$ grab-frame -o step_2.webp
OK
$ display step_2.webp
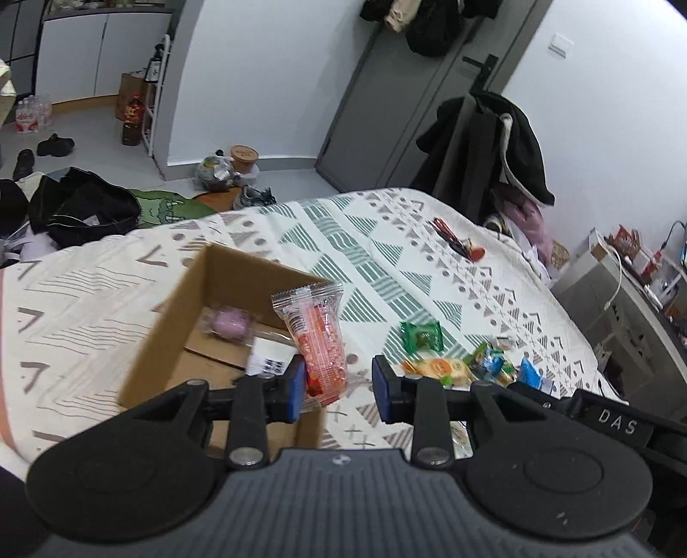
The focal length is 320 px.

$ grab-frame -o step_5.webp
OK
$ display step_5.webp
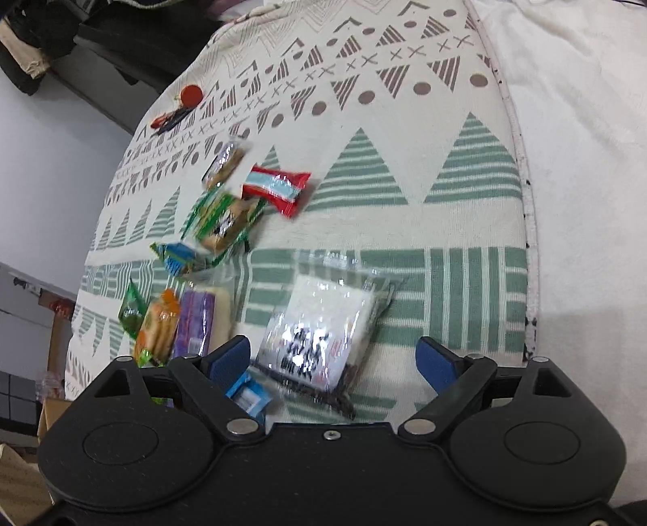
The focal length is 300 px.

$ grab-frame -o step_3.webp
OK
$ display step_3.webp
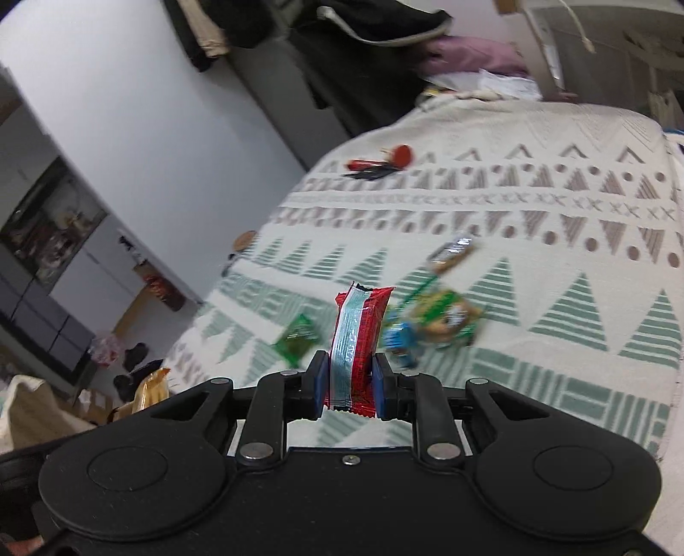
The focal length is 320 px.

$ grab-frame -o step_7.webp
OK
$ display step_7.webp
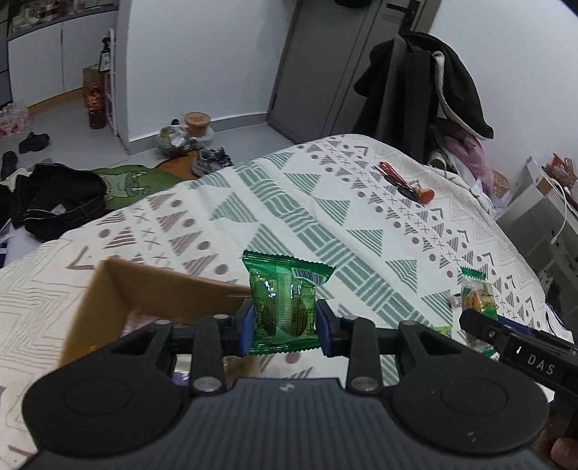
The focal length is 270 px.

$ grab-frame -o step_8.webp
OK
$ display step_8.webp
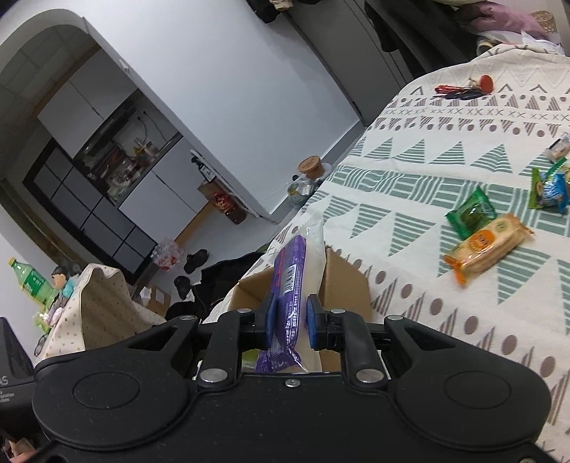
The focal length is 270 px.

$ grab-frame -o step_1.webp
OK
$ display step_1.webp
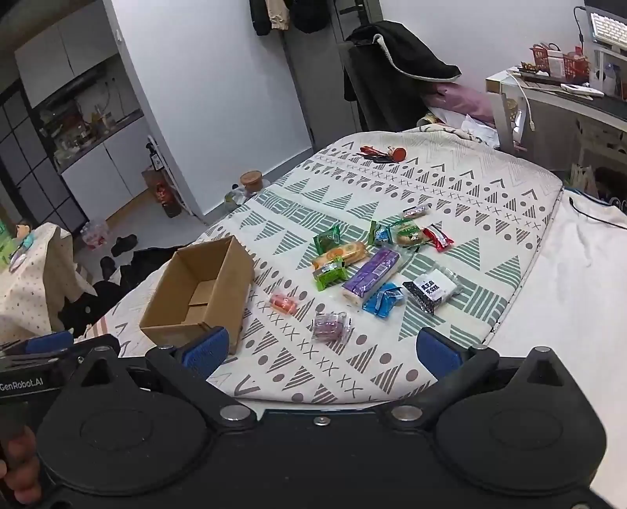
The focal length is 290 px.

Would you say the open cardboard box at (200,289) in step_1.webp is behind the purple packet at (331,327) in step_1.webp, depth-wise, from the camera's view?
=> yes
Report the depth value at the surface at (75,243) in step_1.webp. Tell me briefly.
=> 88.8 inches, roughly.
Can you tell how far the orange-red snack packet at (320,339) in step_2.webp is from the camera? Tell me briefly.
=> Estimated at 5.4 inches.
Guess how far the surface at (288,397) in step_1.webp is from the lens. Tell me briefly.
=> Looks like 14.1 inches.
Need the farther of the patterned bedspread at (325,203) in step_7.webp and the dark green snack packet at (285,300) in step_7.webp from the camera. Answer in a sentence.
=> The patterned bedspread is the more distant one.
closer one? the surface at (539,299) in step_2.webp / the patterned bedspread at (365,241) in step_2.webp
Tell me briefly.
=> the patterned bedspread at (365,241) in step_2.webp
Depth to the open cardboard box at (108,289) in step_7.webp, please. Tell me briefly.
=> About 8.6 inches.
